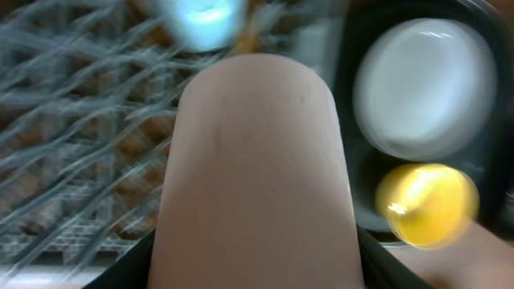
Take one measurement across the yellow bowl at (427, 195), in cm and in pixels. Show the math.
Actual size ≈ 12.1 cm
Edge pixels: (427, 164), (427, 248)
Apparent size = 248 - 164 = 84 px
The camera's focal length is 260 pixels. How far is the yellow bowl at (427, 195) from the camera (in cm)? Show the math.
Depth = focal length × actual size / apparent size = 260 × 12.1 / 84 = 37.5 cm
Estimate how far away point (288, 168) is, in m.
0.077
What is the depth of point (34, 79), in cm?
27.8
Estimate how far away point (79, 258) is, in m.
0.324
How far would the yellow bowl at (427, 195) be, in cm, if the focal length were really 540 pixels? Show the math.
Depth = focal length × actual size / apparent size = 540 × 12.1 / 84 = 77.8 cm
